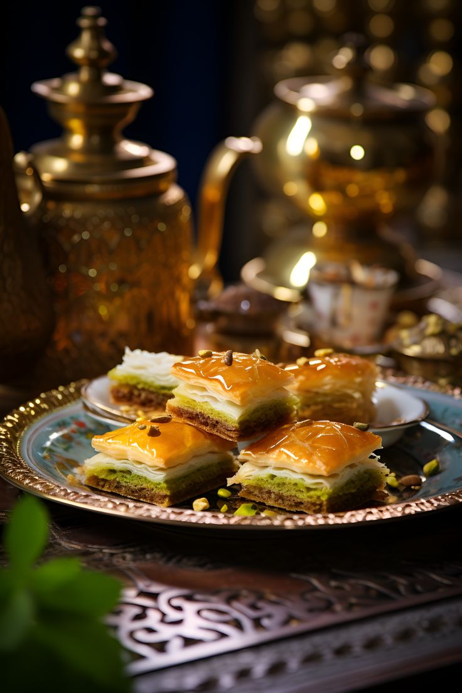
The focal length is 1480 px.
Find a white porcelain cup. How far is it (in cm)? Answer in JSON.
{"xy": [351, 306], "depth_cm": 90.3}
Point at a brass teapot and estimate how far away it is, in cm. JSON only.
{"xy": [118, 220], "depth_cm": 82.9}
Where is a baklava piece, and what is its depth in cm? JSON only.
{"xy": [312, 467], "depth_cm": 66.2}
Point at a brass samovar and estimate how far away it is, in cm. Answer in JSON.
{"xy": [342, 171], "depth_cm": 99.5}
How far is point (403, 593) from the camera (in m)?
0.62
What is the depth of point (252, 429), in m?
0.70
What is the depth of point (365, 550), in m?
0.66
